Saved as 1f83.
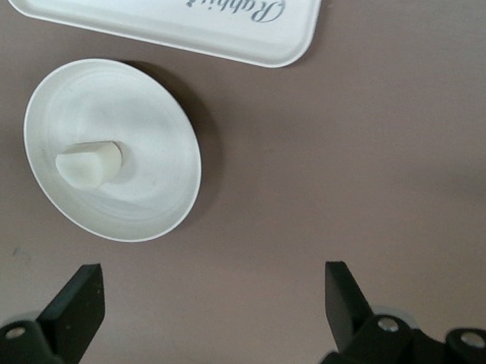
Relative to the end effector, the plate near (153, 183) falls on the left.
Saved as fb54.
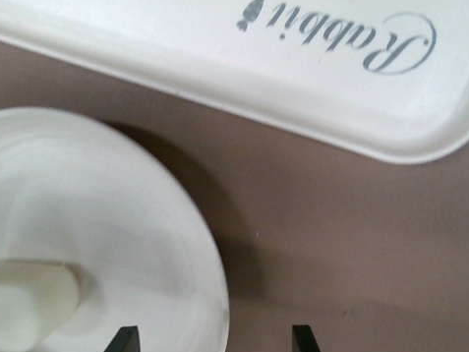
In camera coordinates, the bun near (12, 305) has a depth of 198mm.
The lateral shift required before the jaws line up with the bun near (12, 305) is 108mm to the left.
